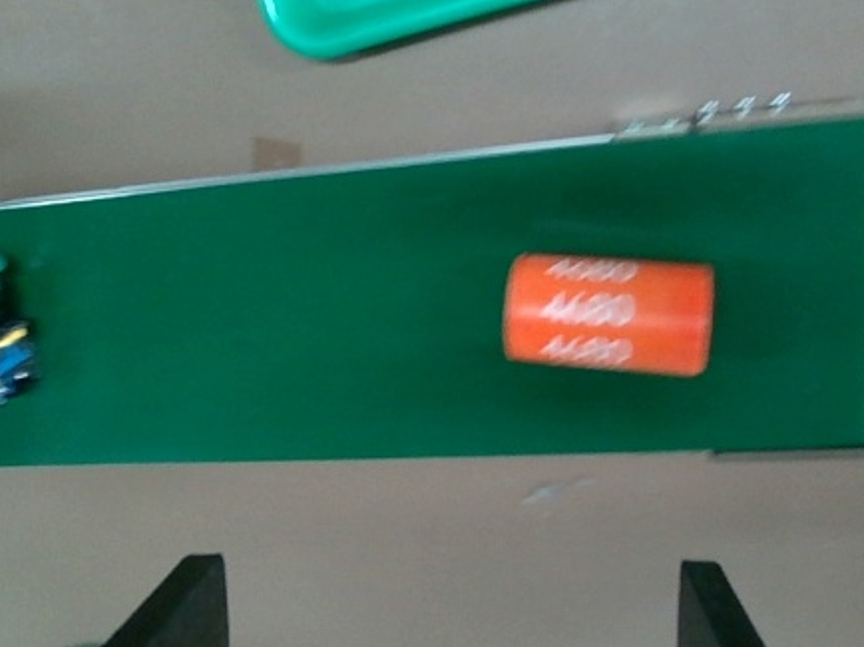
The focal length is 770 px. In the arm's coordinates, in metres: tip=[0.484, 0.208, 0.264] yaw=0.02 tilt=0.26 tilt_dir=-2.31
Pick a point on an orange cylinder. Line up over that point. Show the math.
Orange cylinder: pixel (578, 311)
Going straight down, the gripper lands at: (554, 324)
Error right in the picture ≈ 0.010 m
Error up in the picture ≈ 0.006 m
Picture right, in the arm's axes = (cos(yaw), sin(yaw)) = (cos(0.02), sin(0.02)) = (1.000, 0.020)
Picture up, in the arm's axes = (-sin(yaw), cos(yaw)) = (-0.020, 1.000)
Move = error right * picture right + error up * picture up = 0.010 * (1.000, 0.020) + 0.006 * (-0.020, 1.000) = (0.010, 0.006) m
Target = tip + move = (0.484, 0.208) + (0.010, 0.006) = (0.494, 0.214) m
Length of the move = sqrt(0.010^2 + 0.006^2) = 0.012 m
Lined up already (within 0.02 m)? 0.012 < 0.02, so yes
